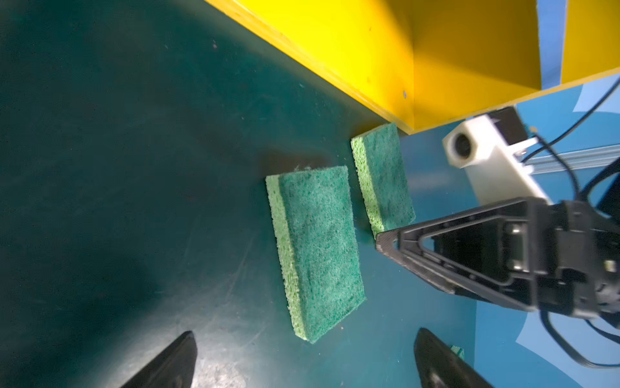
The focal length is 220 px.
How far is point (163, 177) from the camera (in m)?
0.11
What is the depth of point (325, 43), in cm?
18.2
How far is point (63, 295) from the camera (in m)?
0.09
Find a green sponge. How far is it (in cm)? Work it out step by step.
Position in the image: (308, 196)
Endpoints: (305, 170), (328, 330)
Apparent size = √((328 - 305)² + (330 - 170)²) = 162 px
Real size ≈ 11.2 cm
Distance = focal length · real size / apparent size = 220 · 11.2 / 162 = 15.2 cm
